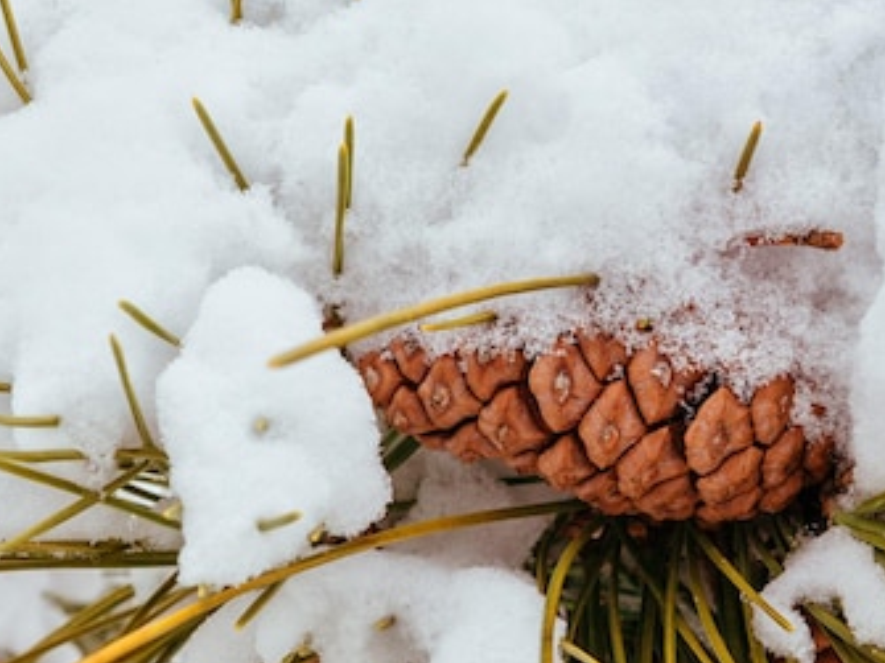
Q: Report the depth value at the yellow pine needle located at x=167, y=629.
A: Depth: 239 millimetres.
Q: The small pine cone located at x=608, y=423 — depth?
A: It's 254 millimetres away.
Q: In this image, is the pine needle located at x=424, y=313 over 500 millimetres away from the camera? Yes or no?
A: no
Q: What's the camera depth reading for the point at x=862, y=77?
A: Roughly 262 millimetres from the viewpoint.
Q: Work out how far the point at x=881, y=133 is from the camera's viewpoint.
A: Estimated at 258 millimetres.
